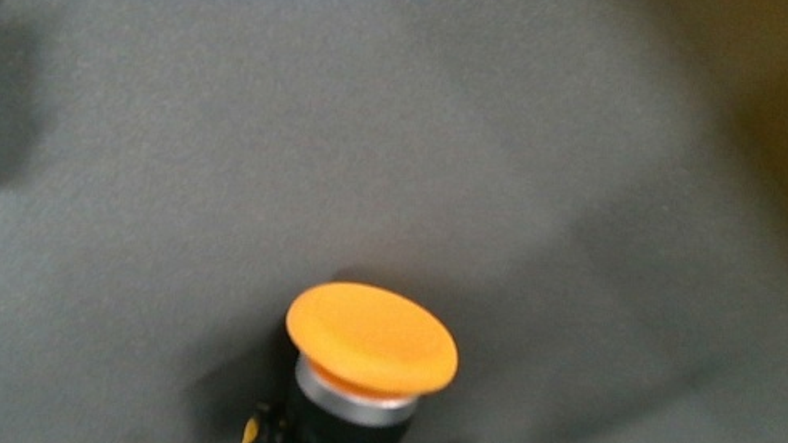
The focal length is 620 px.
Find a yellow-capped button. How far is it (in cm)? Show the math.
Position in the image: (368, 337)
Opposite edges: (291, 335), (453, 342)
Size in the image = sqrt((453 - 291)^2 + (342 - 335)^2) = 162 px
Physical size: about 3.7 cm
Distance = focal length * physical size / size in the image = 620 * 3.7 / 162 = 14.2 cm
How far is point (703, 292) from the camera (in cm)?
15.5
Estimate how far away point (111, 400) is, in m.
0.16
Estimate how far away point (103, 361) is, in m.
0.16
